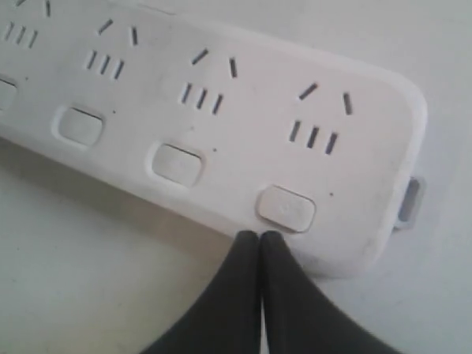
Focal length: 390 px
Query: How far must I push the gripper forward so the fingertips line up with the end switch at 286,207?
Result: 0.3 in
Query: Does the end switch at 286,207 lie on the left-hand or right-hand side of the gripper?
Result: right
